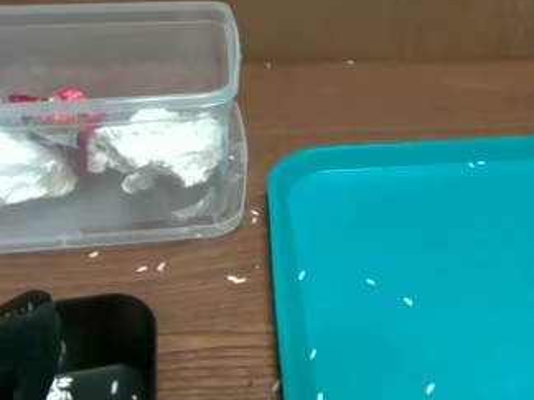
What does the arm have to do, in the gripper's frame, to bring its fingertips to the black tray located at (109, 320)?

Left 3.9 inches; down 4.8 inches; forward 4.7 inches.

